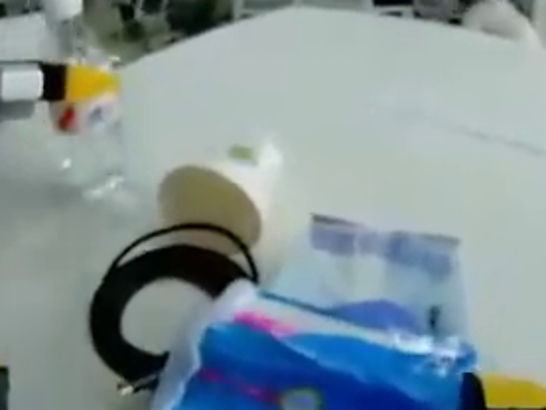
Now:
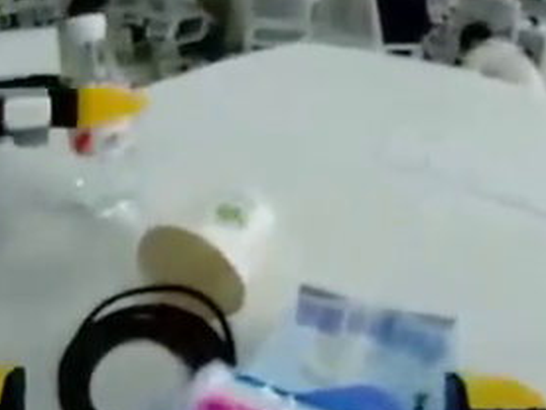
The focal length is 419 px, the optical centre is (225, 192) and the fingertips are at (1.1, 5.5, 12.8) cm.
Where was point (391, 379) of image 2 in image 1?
[403, 295]
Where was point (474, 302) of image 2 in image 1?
[475, 229]
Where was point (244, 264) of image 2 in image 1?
[259, 197]
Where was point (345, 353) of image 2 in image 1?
[360, 272]
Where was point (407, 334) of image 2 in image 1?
[414, 255]
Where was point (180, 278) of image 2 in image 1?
[201, 215]
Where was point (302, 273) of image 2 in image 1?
[312, 205]
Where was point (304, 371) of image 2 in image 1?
[323, 289]
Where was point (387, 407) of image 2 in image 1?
[403, 318]
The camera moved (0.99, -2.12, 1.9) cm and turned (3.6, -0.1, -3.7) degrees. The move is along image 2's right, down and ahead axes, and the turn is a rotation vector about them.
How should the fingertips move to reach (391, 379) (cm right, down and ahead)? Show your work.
Match in image 1: (403, 295)
Lens distortion: too large to triangulate
Estimated depth ≈ 19.5 cm
Right of the camera ≈ 8.9 cm
Down from the camera ≈ 10.0 cm
Offset = (right, down, depth) − fingertips = (8.9, 10.0, 19.5) − (1.1, 5.5, 12.8) = (7.8, 4.5, 6.7) cm
Between the fingers? no
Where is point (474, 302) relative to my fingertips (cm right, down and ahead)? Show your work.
Match in image 1: (475, 229)
Lens distortion: too large to triangulate
Estimated depth ≈ 25.4 cm
Right of the camera ≈ 17.8 cm
Down from the camera ≈ 7.9 cm
Offset = (right, down, depth) − fingertips = (17.8, 7.9, 25.4) − (1.1, 5.5, 12.8) = (16.7, 2.4, 12.6) cm
Between the fingers? no
